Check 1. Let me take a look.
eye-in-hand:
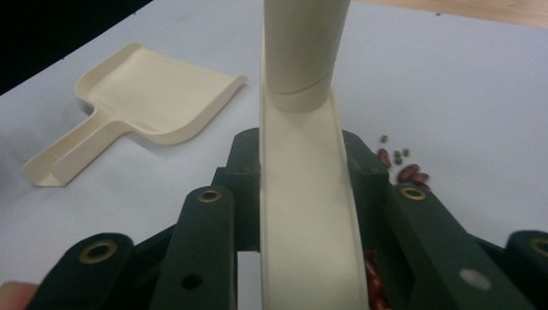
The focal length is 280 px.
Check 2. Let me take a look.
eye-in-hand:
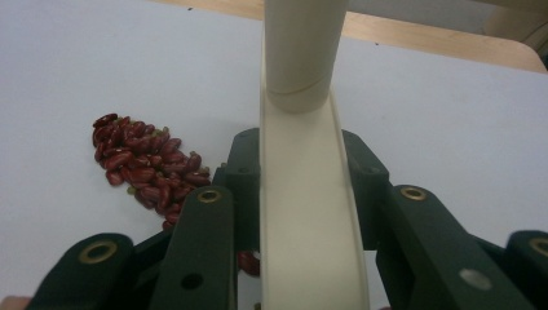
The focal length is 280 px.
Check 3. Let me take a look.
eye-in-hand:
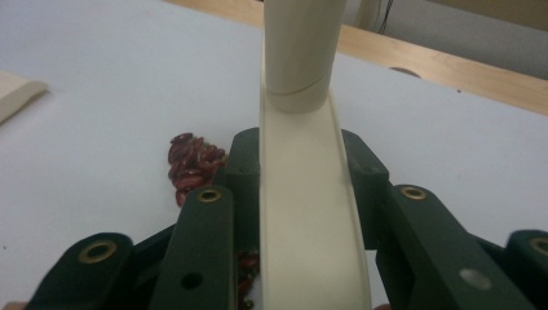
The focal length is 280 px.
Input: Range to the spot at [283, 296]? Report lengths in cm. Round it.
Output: 6 centimetres
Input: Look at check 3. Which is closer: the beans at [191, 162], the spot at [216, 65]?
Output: the beans at [191, 162]
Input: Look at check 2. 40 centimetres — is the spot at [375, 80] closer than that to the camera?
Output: yes
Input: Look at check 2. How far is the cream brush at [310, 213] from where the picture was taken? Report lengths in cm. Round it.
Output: 7 centimetres
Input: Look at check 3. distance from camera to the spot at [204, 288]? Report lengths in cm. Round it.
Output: 5 centimetres
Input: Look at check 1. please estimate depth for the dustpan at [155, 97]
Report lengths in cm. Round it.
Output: 29 centimetres
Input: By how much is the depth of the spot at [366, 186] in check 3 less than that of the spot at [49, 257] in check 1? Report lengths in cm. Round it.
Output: 12 centimetres
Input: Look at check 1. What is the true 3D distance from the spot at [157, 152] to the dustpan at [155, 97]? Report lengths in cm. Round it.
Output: 7 centimetres
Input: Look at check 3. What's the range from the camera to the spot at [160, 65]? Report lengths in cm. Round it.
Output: 27 centimetres
